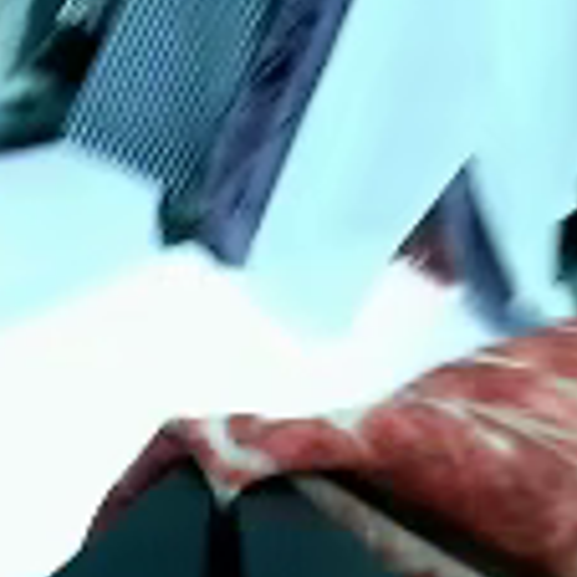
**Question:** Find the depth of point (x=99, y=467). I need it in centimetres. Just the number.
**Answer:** 91.5

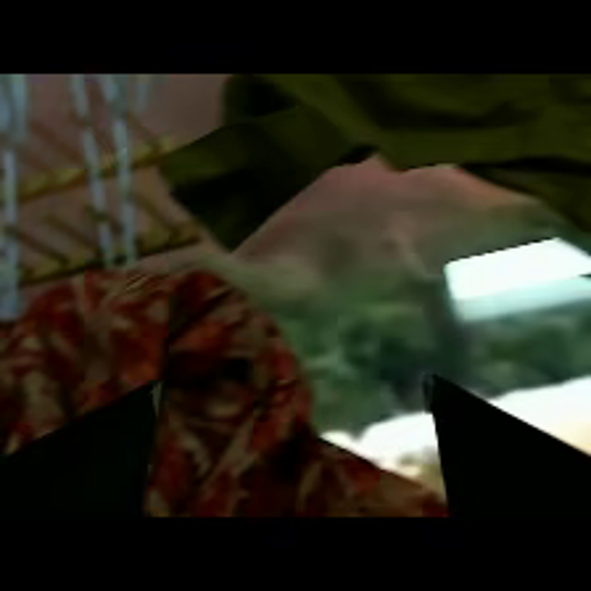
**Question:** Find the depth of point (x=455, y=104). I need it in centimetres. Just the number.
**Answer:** 48.5

